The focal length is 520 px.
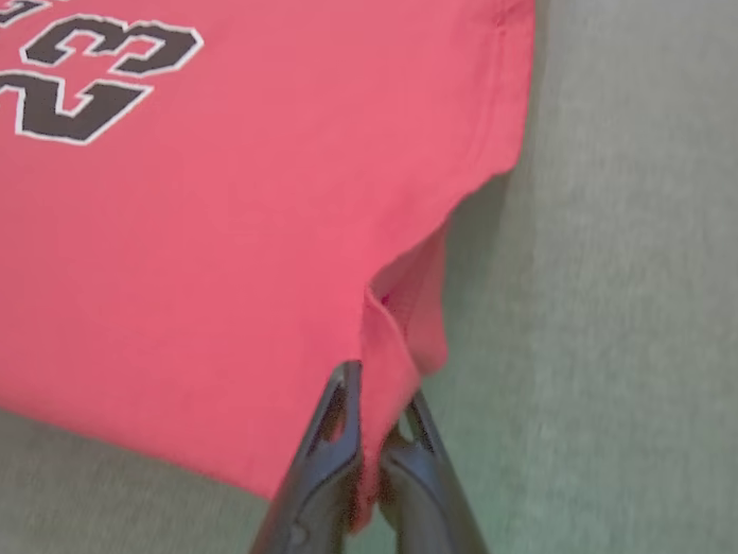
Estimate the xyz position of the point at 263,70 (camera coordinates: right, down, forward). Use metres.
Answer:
(-0.045, -0.087, 0.231)

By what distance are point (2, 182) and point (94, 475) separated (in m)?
0.118

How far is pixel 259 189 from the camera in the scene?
0.191 meters

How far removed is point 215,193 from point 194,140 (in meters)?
0.031

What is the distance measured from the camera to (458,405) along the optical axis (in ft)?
0.547

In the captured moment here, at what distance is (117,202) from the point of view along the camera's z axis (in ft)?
0.622

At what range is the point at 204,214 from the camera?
0.605ft

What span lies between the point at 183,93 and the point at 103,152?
0.042m

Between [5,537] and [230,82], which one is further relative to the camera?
[230,82]

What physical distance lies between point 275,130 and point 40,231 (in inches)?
3.64

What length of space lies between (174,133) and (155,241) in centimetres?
5.5

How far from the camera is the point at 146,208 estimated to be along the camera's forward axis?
187 mm

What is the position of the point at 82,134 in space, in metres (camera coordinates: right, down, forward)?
(-0.114, -0.056, 0.212)

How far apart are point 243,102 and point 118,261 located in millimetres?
86

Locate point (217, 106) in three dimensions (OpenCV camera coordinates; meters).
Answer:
(-0.061, -0.068, 0.219)

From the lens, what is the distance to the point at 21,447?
0.169 metres

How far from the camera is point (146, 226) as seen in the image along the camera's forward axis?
0.182 meters

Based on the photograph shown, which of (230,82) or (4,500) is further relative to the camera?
(230,82)

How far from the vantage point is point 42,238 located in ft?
0.592

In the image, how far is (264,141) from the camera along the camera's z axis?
8.16 inches
